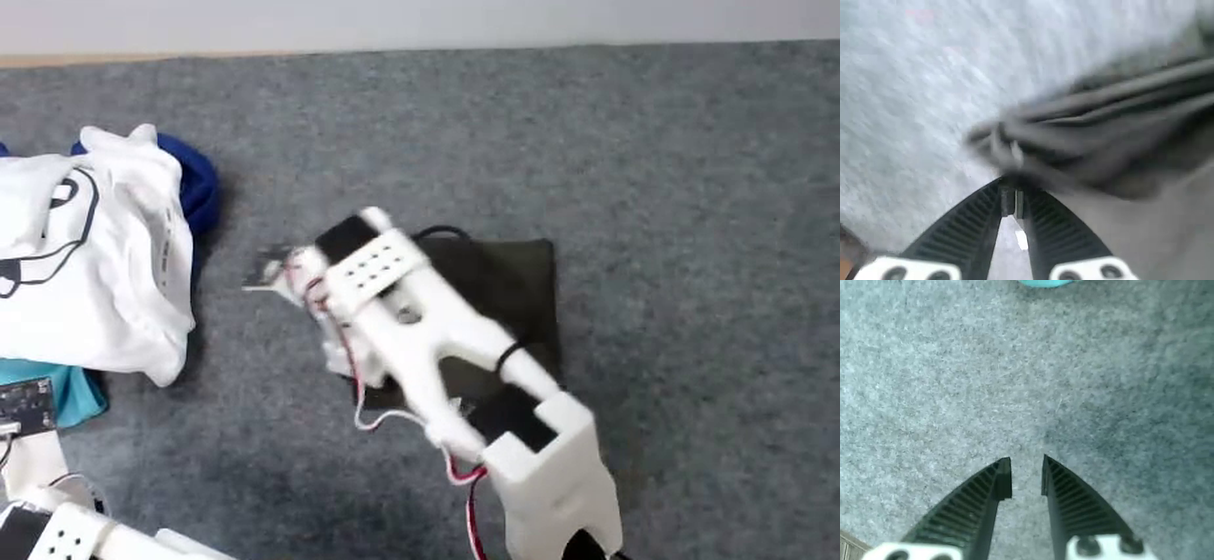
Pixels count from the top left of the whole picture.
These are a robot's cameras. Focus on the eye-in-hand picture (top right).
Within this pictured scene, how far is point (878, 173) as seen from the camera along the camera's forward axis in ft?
0.579

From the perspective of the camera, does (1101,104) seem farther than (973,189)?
No

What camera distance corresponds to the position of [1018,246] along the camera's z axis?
0.210 m

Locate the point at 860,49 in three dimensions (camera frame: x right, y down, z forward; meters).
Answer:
(-0.084, -0.044, 0.128)

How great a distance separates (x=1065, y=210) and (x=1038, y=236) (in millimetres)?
19

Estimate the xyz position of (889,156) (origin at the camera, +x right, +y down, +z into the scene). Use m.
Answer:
(-0.090, 0.010, 0.167)

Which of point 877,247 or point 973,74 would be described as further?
point 877,247

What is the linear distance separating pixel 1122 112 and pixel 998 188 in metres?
0.069

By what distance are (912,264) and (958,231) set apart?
0.068ft

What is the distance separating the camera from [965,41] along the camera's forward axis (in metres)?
0.122

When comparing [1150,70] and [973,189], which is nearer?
[1150,70]

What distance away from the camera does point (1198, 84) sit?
118mm

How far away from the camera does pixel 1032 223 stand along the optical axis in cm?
10.0

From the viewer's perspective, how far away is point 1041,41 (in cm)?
11.8

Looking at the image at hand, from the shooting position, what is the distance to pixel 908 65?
5.14 inches

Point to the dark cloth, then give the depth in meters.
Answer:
[1103, 117], 0.129 meters

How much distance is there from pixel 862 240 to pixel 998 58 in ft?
0.671

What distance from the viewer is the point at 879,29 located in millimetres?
121
